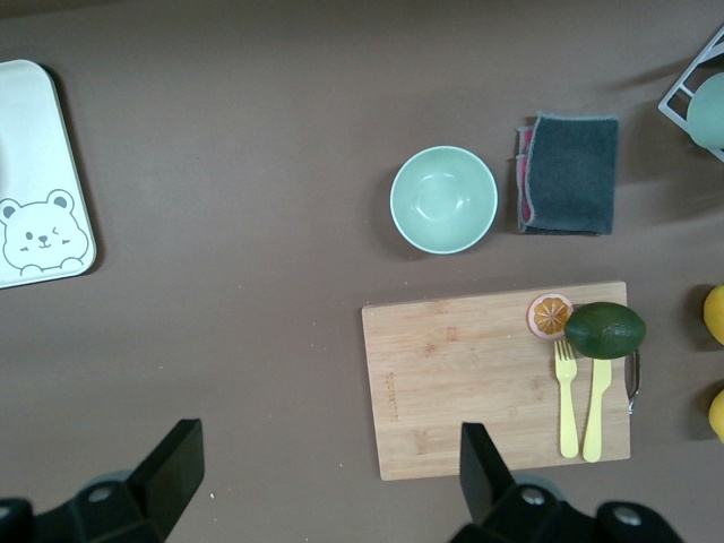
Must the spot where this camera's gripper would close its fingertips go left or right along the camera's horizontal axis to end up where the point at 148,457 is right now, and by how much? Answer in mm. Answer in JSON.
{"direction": "left", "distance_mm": 51}

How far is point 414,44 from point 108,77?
1.254 feet

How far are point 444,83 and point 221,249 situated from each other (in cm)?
34.7

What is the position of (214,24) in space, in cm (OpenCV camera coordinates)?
(-18.3, -30.3, 52.8)

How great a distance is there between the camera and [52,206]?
560 mm

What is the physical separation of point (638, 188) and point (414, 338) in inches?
13.09

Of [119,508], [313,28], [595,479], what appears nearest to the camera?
[119,508]

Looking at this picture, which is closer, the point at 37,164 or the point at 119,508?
the point at 119,508

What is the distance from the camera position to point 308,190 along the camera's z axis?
1.807 ft

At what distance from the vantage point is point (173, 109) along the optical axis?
54.4cm

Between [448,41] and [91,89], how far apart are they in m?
0.447

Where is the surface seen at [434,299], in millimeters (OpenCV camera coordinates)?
(89, 33, 556)

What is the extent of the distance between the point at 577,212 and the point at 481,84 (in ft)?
0.628

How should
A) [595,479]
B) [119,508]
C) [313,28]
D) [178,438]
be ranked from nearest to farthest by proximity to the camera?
[119,508] < [178,438] < [313,28] < [595,479]

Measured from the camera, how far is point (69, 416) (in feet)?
1.981

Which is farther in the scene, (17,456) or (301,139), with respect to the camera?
(17,456)

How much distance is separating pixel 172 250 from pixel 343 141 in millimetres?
262

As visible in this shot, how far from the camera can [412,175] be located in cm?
51.1

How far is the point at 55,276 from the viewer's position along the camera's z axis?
57.0cm

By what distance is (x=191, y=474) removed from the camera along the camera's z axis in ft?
0.463

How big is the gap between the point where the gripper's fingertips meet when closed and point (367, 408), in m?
0.439

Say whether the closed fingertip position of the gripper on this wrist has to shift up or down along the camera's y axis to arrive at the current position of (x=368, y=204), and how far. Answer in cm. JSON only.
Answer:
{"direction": "up", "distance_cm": 14.7}

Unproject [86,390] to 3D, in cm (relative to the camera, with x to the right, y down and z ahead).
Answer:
(-38.4, 16.2, 59.8)

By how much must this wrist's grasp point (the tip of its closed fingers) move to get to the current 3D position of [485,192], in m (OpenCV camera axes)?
(0.148, -0.151, 0.334)

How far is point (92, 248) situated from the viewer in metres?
0.564

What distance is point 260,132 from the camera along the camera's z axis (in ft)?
1.783

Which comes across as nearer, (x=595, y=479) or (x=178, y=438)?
(x=178, y=438)
